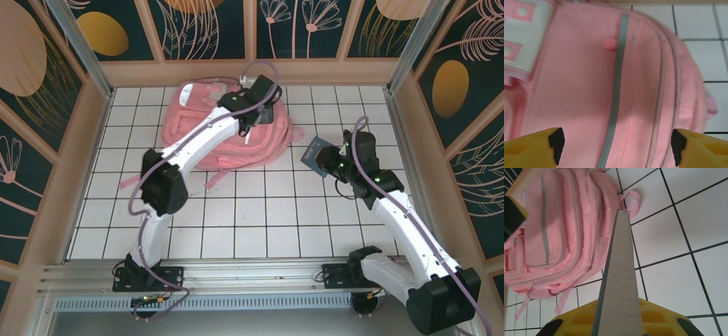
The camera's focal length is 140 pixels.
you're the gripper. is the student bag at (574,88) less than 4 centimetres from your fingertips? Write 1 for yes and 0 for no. 0
